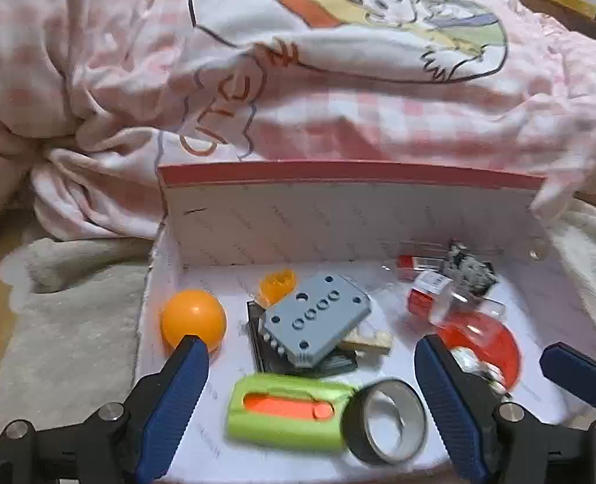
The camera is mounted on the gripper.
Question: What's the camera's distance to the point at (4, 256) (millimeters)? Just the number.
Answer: 265

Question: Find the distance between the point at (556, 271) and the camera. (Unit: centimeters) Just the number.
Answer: 21.8

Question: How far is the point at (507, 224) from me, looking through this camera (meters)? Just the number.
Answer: 0.257

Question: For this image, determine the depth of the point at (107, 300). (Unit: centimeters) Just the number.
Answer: 23.1

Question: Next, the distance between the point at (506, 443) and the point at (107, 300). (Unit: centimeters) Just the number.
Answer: 25.2

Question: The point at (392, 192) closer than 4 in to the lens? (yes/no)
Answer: no

